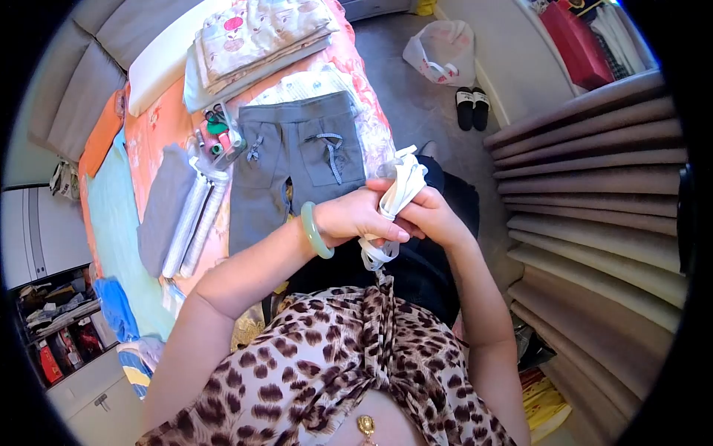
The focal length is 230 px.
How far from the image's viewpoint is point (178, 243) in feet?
1.52

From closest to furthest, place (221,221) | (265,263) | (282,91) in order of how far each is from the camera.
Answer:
(265,263) → (282,91) → (221,221)

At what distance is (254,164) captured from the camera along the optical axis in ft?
1.53

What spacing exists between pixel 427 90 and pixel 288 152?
87.2 centimetres

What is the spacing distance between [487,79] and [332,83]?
998mm

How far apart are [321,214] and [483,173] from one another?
1040 mm

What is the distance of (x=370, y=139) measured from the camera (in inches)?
19.53

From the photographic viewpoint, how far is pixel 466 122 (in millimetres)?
952

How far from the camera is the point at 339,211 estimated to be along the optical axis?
0.867ft

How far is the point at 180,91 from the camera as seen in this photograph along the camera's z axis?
0.49m

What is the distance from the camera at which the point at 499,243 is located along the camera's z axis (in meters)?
1.00

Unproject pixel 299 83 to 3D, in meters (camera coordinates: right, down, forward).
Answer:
(-0.109, -0.319, 0.449)

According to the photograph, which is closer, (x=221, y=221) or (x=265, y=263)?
(x=265, y=263)

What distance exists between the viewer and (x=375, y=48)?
0.92 meters

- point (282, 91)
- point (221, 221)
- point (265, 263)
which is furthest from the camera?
point (221, 221)

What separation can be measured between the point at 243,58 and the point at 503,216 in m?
1.22

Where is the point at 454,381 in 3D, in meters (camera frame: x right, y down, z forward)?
(0.122, 0.183, 0.192)

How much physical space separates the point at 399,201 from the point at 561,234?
85.2cm

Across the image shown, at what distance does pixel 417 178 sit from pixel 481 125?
3.349 ft

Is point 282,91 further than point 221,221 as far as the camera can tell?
No

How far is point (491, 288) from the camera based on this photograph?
27.5 centimetres

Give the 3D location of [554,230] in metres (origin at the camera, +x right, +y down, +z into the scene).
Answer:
(0.834, 0.034, 0.629)
